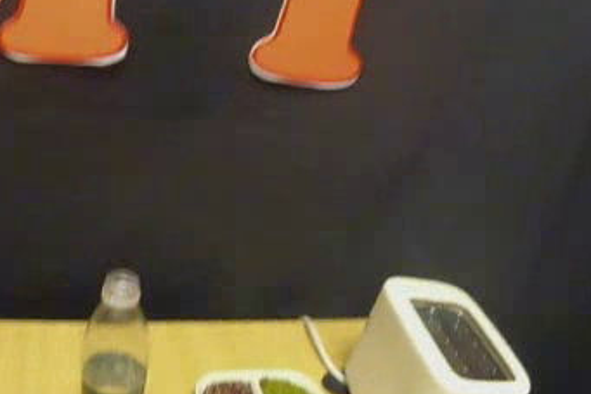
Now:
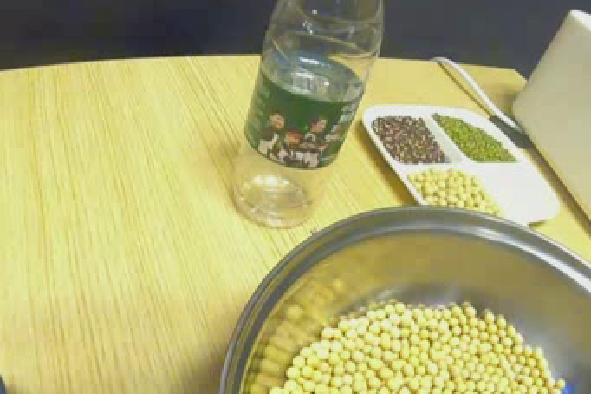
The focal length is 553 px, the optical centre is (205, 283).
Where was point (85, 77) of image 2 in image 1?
[14, 334]
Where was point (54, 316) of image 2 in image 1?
out of view
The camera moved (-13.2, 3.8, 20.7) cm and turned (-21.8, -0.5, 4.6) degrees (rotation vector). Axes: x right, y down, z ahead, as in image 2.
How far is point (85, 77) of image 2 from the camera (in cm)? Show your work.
Match in image 1: (14, 334)
Lens distortion: too large to triangulate
Depth by eye ≈ 42.7 cm
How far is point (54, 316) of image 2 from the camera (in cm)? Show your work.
Match in image 1: out of view, so can't triangulate
Depth by eye ≈ 27.0 cm
